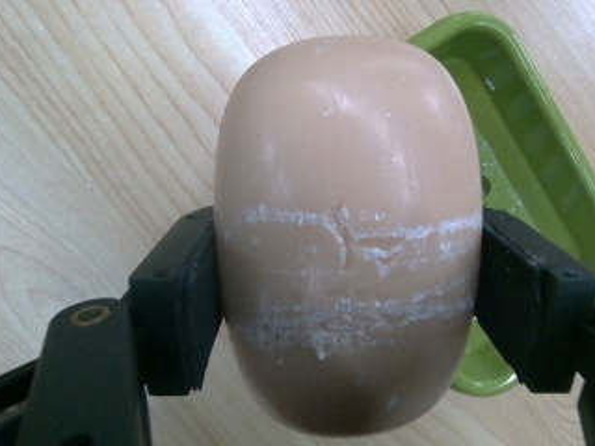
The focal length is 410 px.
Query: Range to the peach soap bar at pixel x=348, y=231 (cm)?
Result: About 7.2 cm from the camera.
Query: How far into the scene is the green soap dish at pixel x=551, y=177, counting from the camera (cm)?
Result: Roughly 16.0 cm from the viewpoint.
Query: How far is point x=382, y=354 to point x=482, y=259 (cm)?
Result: ~3.0 cm
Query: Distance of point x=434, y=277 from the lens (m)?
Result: Its depth is about 0.075 m.
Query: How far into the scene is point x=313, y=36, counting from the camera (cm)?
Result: Estimated at 17.3 cm.
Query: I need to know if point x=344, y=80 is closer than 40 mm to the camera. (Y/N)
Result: N.
